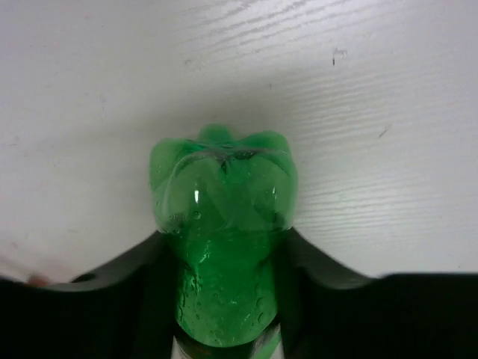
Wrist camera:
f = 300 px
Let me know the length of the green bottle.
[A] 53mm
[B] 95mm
[B]
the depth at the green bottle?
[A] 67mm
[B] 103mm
[B]
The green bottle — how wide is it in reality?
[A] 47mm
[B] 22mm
[A]
